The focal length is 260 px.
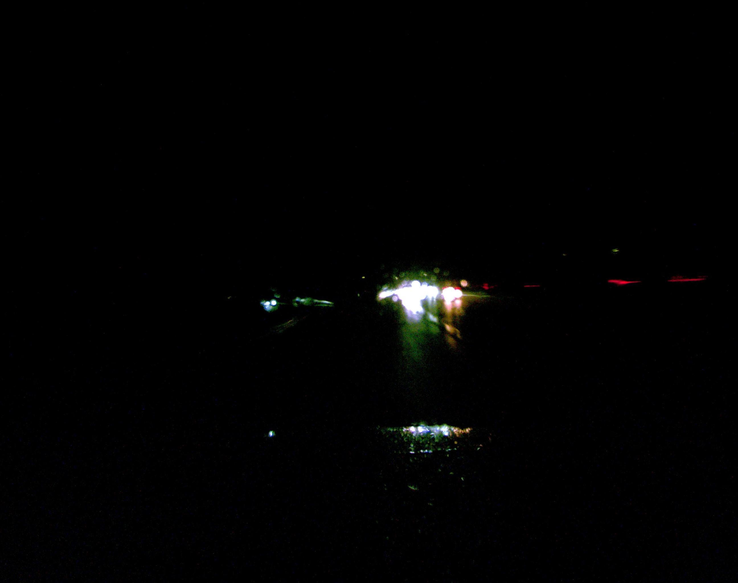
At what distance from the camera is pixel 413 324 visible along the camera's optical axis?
12325 mm

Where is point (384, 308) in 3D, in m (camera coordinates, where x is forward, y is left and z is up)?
(24.13, -1.30, -1.32)

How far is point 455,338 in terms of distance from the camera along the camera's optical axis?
8.40m

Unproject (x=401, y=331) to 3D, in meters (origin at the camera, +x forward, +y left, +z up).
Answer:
(10.46, -1.27, -1.51)

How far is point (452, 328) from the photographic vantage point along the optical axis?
10.7 meters

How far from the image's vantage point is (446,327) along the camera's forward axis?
36.0 ft

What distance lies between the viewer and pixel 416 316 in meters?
15.9

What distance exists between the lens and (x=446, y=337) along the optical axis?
8.73 m

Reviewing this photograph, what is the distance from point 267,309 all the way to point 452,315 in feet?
99.9

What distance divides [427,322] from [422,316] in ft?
6.57

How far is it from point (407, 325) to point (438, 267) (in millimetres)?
9547

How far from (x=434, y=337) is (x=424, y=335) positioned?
580 millimetres

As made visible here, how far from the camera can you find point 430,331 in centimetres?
1008

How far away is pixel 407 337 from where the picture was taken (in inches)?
364

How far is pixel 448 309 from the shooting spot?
2039cm

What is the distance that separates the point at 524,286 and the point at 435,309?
17.7 m

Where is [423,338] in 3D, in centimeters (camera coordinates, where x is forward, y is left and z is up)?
(891, -182, -150)
